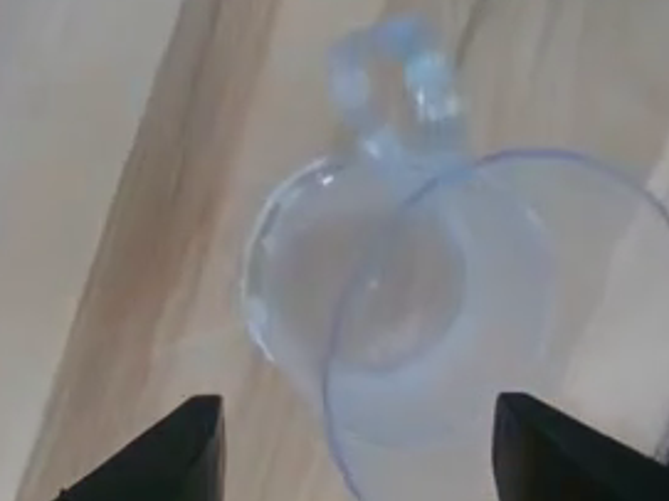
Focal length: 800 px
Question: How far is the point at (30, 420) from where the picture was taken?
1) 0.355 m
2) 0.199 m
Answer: 2

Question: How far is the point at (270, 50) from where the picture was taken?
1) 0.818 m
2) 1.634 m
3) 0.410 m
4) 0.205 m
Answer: 4

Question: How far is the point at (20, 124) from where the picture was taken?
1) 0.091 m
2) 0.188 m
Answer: 2

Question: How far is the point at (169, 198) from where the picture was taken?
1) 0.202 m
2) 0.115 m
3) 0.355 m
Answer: 1

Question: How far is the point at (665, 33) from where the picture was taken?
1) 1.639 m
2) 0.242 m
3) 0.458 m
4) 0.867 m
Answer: 2

